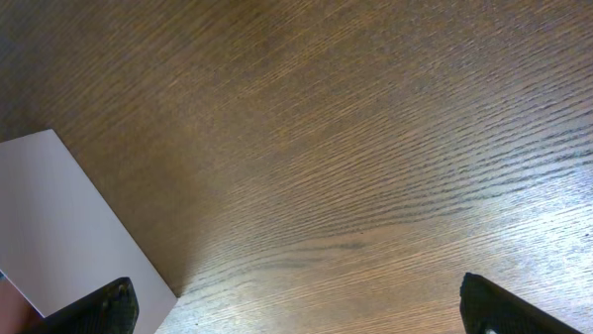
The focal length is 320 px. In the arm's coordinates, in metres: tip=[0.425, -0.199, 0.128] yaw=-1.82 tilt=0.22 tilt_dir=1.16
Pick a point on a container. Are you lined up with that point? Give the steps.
Container: pixel (56, 228)
Spot straight below the gripper: (335, 153)
Error right in the picture ~ -0.200 m
Error up in the picture ~ -0.058 m
Picture right, in the arm's axes = (cos(yaw), sin(yaw)) = (cos(-1.82), sin(-1.82)) = (-0.247, -0.969)
Picture up, in the arm's axes = (-sin(yaw), cos(yaw)) = (0.969, -0.247)
Move = error right * picture right + error up * picture up = -0.200 * (-0.247, -0.969) + (-0.058) * (0.969, -0.247) = (-0.007, 0.208) m
Target = tip + move = (0.425, -0.199) + (-0.007, 0.208) = (0.418, 0.009) m
Length of the move = sqrt((-0.007)**2 + 0.208**2) = 0.208 m
Lined up (within 0.02 m)? 0.208 >= 0.02, so no
